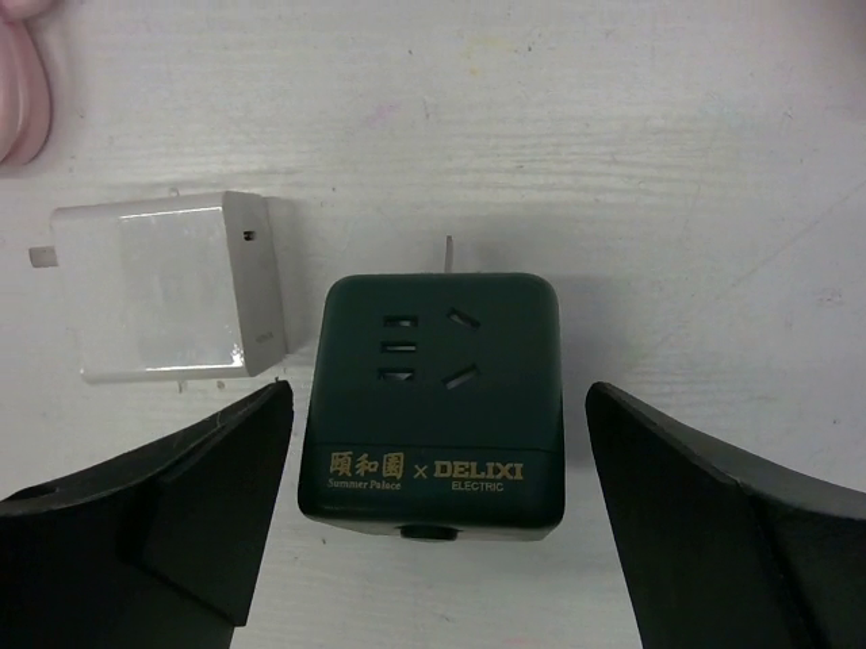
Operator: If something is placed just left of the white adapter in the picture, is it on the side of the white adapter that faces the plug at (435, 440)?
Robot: No.
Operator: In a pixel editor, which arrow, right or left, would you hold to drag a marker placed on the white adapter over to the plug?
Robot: Right.
